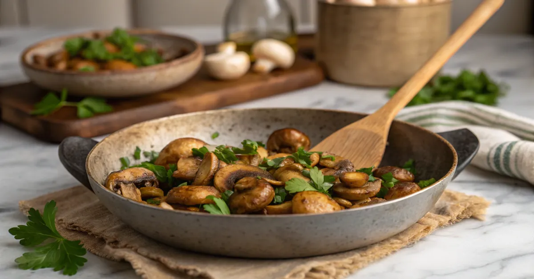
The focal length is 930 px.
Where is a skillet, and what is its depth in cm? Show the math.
Pixel: (270, 226)
Edges: (62, 162), (456, 175)
Size in pixels = √((456 − 62)² + (175 − 162)²) = 394 px
Actual size ≈ 25.8 cm
Depth = focal length × actual size ÷ size in pixels = 930 × 25.8 ÷ 394 = 60.9 cm
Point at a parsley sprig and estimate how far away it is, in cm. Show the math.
Pixel: (62, 101)
Edges: (35, 104), (112, 108)
Size in pixels = √((112 − 35)² + (108 − 104)²) = 77 px
Actual size ≈ 7.3 cm
Depth = focal length × actual size ÷ size in pixels = 930 × 7.3 ÷ 77 = 88.2 cm
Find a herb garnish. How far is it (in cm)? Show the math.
Pixel: (459, 89)
Edges: (389, 93), (507, 85)
Size in pixels = √((507 − 389)² + (93 − 85)²) = 118 px
Actual size ≈ 12.4 cm
Depth = focal length × actual size ÷ size in pixels = 930 × 12.4 ÷ 118 = 97.7 cm
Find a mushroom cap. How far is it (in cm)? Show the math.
Pixel: (227, 65)
Edges: (204, 66), (250, 63)
Size in pixels = √((250 − 204)² + (66 − 63)²) = 46 px
Actual size ≈ 4.9 cm
Depth = focal length × actual size ÷ size in pixels = 930 × 4.9 ÷ 46 = 99.1 cm
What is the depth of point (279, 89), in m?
1.019
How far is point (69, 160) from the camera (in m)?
0.671
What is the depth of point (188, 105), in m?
0.934
